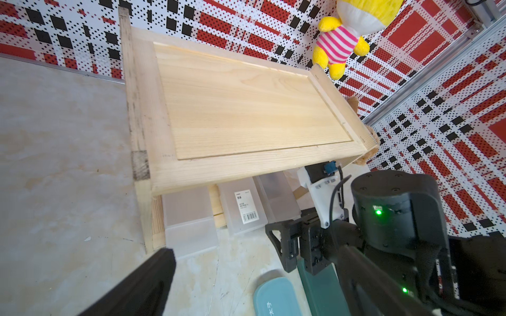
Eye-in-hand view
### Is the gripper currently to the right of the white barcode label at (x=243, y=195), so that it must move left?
Yes

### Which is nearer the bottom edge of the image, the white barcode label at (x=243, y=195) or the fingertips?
The fingertips

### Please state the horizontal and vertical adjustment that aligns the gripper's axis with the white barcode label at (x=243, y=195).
Left by 0.023m, down by 0.125m

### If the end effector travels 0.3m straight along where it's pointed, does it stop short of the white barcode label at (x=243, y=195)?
No

